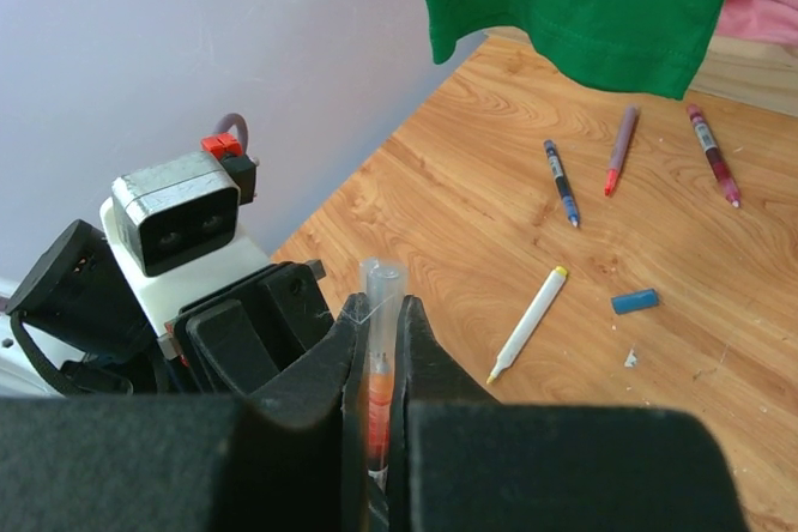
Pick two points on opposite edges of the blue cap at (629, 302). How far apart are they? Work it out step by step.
True size ~ 3.1 cm
Edges: (612, 307), (656, 296)
Size in pixels = sqrt((656 - 612)**2 + (307 - 296)**2) = 45 px
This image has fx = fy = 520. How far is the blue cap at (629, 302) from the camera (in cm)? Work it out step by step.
Distance from the camera = focal length * true size / size in pixels = 520 * 3.1 / 45 = 35.8 cm
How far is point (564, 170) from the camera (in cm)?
49.6
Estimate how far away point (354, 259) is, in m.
0.613
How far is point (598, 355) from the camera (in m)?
0.371
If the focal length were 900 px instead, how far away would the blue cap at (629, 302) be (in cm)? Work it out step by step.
Distance from the camera = focal length * true size / size in pixels = 900 * 3.1 / 45 = 62.0 cm
